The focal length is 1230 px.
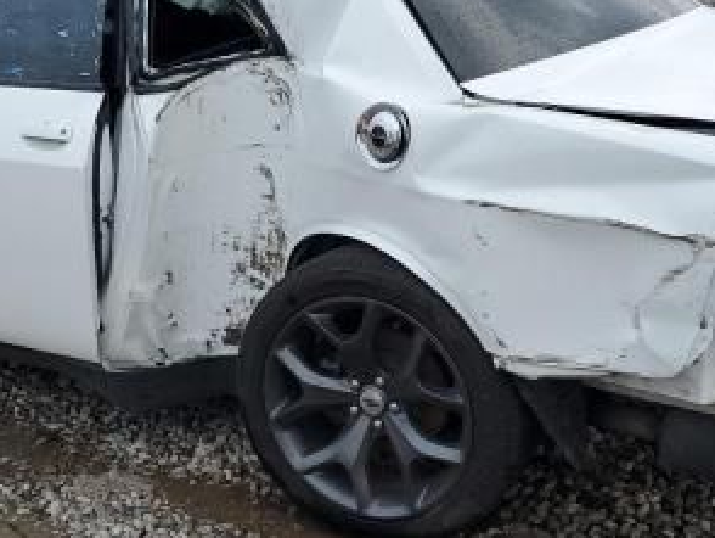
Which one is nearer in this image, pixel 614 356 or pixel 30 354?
pixel 614 356

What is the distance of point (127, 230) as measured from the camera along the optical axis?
3455 millimetres

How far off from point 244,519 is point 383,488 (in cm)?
46

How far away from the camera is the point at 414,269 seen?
3.01 metres

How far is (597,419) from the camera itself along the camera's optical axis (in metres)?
3.11

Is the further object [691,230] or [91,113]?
[91,113]

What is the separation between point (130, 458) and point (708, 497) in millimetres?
1777

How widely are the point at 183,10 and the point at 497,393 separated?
1.42 m

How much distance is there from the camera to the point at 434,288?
299 cm

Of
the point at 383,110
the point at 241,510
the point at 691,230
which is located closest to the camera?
the point at 691,230

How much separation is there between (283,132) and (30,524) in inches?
54.2

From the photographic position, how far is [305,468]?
133 inches

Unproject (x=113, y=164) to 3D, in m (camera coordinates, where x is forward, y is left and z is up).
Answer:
(3.46, 0.69, 0.29)

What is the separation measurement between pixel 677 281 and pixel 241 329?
4.46 feet

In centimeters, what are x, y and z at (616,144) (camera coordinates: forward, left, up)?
(268, -55, 26)

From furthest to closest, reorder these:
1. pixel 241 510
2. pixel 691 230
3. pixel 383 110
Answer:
pixel 241 510
pixel 383 110
pixel 691 230

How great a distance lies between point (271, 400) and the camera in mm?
3406

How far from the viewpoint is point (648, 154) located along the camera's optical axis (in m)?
2.63

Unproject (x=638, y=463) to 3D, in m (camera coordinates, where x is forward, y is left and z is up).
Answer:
(3.76, -0.85, -0.59)

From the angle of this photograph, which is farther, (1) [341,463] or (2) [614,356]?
(1) [341,463]

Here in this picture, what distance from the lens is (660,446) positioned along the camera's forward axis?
117 inches

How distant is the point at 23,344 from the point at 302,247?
1.08 m

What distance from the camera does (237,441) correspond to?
3.98 m
